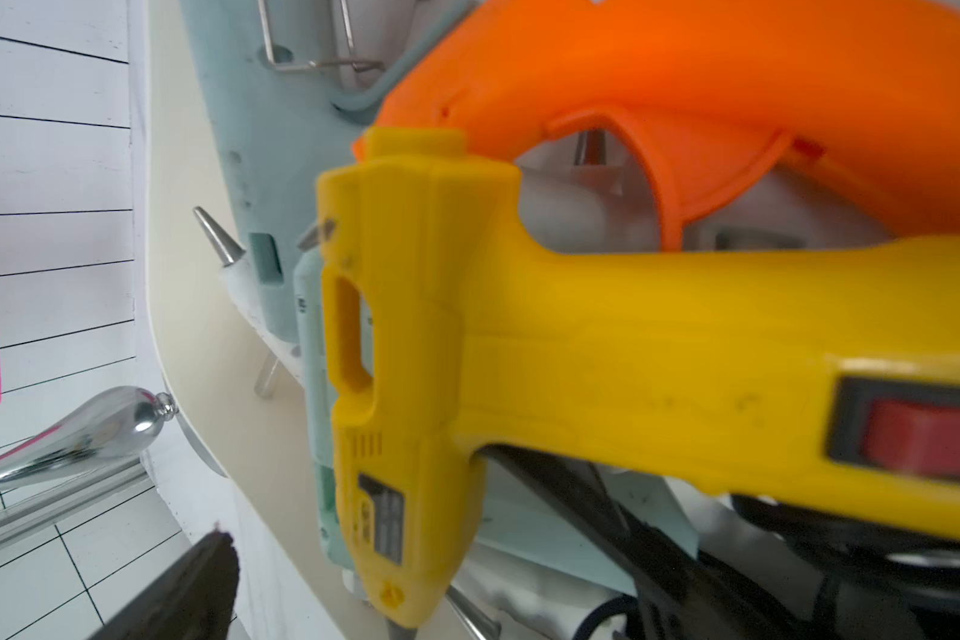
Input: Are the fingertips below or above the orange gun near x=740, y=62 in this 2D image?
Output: below
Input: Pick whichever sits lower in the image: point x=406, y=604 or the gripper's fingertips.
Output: point x=406, y=604
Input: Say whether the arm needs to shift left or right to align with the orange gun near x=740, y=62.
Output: right
